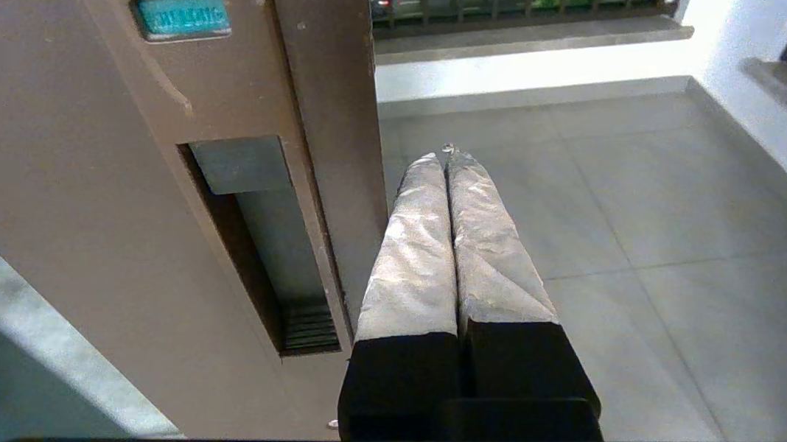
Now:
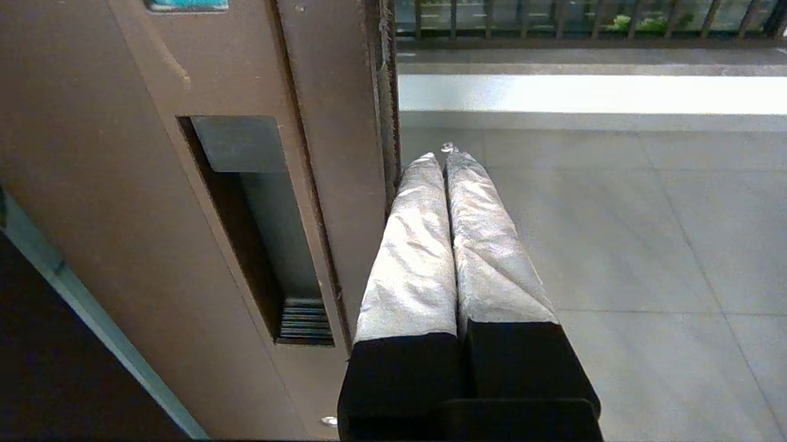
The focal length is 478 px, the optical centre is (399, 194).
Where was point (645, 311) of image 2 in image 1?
[563, 276]
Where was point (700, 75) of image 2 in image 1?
[596, 46]
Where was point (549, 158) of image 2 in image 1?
[464, 139]
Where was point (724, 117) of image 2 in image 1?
[623, 83]
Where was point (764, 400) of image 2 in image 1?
[672, 343]
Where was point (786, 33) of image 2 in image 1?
[667, 0]
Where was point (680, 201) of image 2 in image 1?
[588, 167]
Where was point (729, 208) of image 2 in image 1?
[632, 169]
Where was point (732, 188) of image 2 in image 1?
[634, 149]
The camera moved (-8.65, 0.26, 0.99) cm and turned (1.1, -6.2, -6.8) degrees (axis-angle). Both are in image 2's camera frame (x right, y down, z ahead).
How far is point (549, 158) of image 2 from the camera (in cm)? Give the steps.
In image 1: (464, 139)
Lens distortion: small
With the camera's turn undone = (464, 139) rotated by (-1.1, 6.2, 6.8) degrees = (523, 159)
Shift in x = 523 - 549 = -26 px
Pixels from centre = 523 - 399 = 124 px
Depth = (focal length × move right - pixels from centre × move ahead) / shift = (478 × (-8.65) - 124 × 0.99) / (-26) = (-4134.7 - 122.76) / (-26) = -4257.46 / (-26) = 163.7 cm
